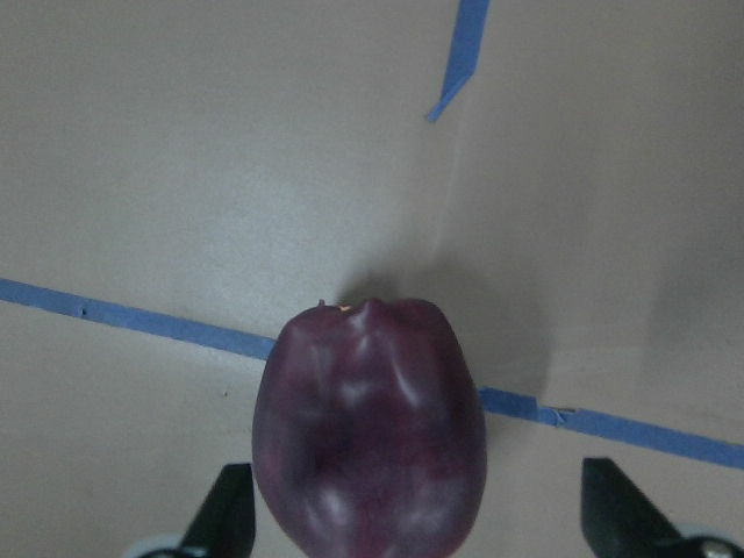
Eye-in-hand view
In the wrist camera's image, what's the vertical gap between the apple and the gripper's pointing direction (centimetres)?
Answer: 1.2 up
